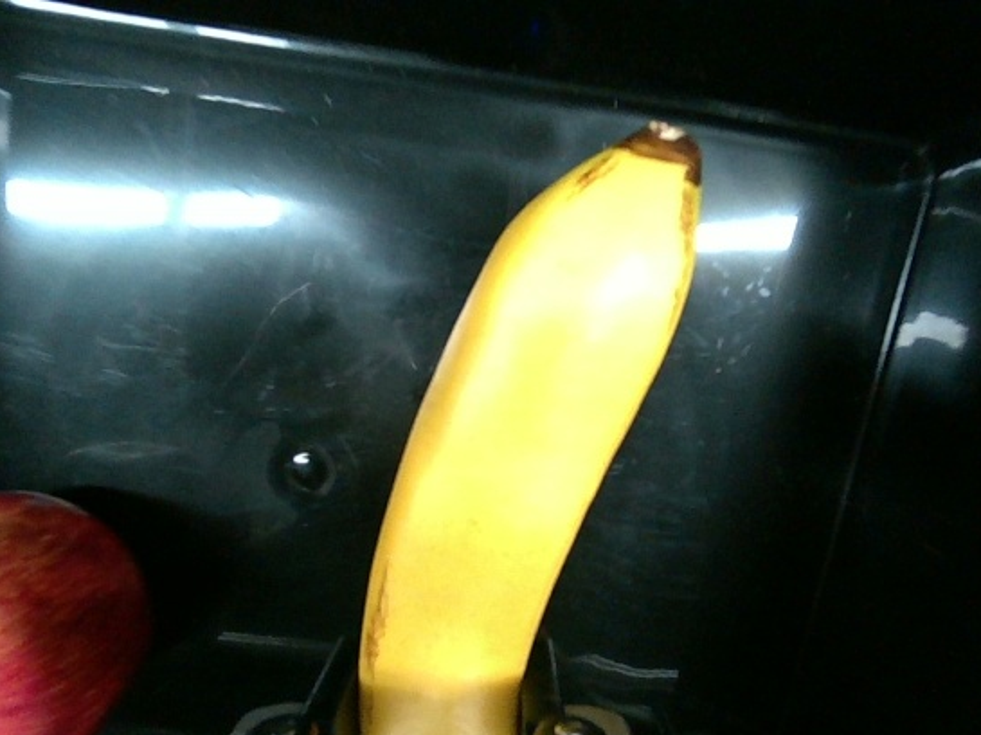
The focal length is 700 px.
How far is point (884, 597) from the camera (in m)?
0.18
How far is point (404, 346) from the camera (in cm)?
18.8
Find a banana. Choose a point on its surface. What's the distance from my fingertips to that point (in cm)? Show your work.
Where the fingertips would meet: pixel (442, 704), depth: about 16.4 cm
Banana: pixel (517, 453), depth: about 11.7 cm
Ahead = object depth - fingertip depth = 11.7 - 16.4 = -4.7 cm
Right of the fingertips: about 1.6 cm
Down from the fingertips: about -6.0 cm
Distance = sqrt(ahead^2 + right^2 + down^2) = sqrt((-4.7)^2 + 1.6^2 + (-6.0)^2) = 7.8 cm
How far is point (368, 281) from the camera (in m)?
0.18
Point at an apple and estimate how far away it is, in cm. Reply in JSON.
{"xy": [4, 658], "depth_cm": 14.2}
